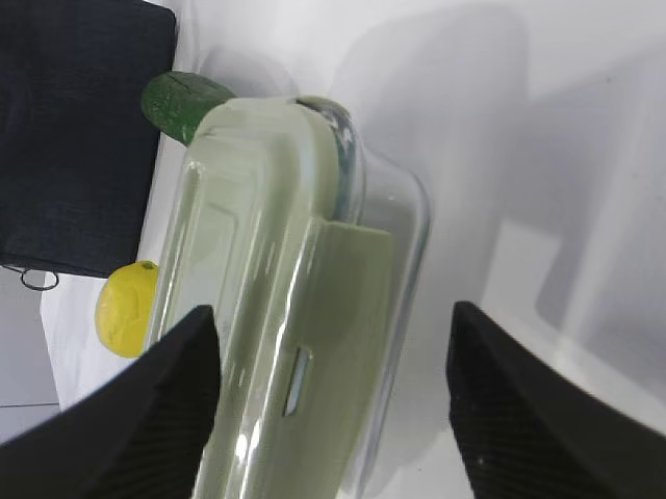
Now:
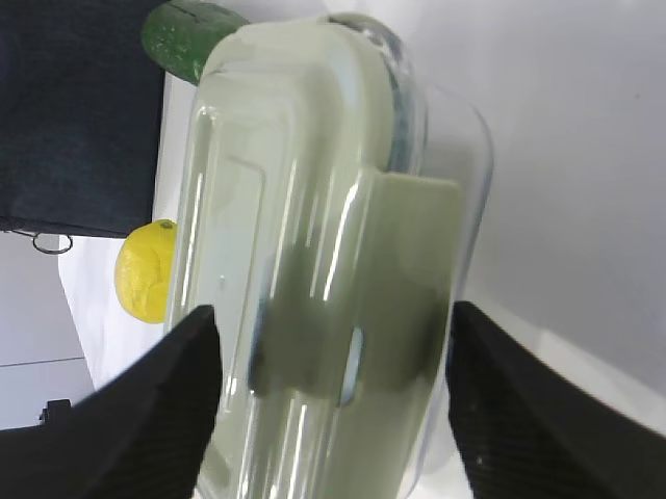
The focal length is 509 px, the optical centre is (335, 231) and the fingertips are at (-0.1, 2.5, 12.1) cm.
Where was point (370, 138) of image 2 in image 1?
[319, 194]
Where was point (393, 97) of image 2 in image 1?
[339, 161]
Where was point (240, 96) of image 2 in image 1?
[223, 155]
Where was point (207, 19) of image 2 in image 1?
[198, 91]
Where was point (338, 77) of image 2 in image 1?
[298, 144]
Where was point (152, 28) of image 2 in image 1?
[150, 94]
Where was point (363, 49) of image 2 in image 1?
[318, 125]
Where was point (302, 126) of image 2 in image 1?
[268, 182]
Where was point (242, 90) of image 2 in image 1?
[225, 151]
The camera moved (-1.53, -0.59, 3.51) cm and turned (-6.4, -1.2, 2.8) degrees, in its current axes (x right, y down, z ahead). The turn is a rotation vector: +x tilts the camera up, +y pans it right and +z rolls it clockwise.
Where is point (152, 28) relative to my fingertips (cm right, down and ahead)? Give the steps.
Match in image 1: (150, 94)
Lens distortion: small, but the shift is too small to rely on once the turn is undone
Estimated depth ≈ 28.4 cm
Right of the camera ≈ -10.1 cm
Down from the camera ≈ -11.2 cm
From the fingertips = (right, down, depth) − fingertips = (-10.1, -11.2, 28.4) − (-0.1, 2.5, 12.1) = (-10.0, -13.7, 16.3) cm
Is that point where the fingertips would close? no
